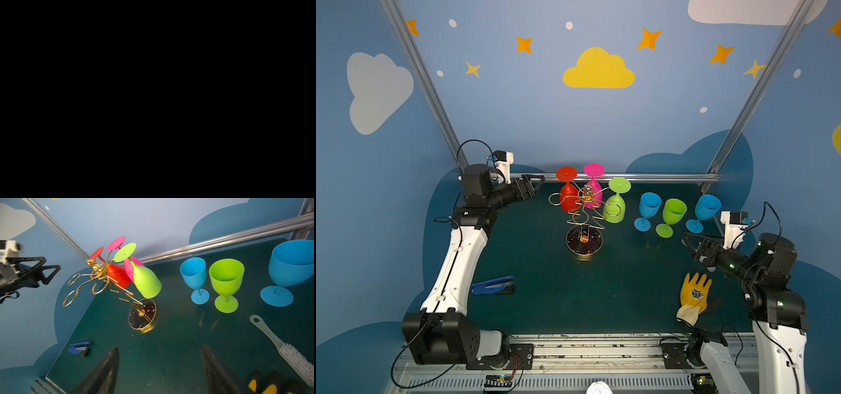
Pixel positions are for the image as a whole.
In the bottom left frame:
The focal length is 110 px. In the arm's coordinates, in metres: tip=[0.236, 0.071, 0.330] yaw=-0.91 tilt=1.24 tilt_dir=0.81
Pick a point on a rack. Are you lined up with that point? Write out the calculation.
Rack: at (141, 315)
Where the gripper would land if lowered vertically: (204, 381)
Gap right in the image ≈ -0.218 m
Gap up in the image ≈ 0.241 m
Image right, in the arm's axes = (cos(yaw), sin(yaw)) = (cos(-0.91), sin(-0.91)) = (0.614, -0.790)
Image up, in the arm's axes = (-sin(yaw), cos(yaw)) = (0.790, 0.614)
Move = gap right × image right + gap up × image up = -0.218 × (0.614, -0.790) + 0.241 × (0.790, 0.614) = (0.057, 0.320) m
New position = tip + move = (0.236, 0.071) + (0.057, 0.320) = (0.293, 0.391) m
Length of the move = √(0.057² + 0.320²) = 0.325 m
Lined up (within 0.02 m)? 0.325 ≥ 0.02, so no
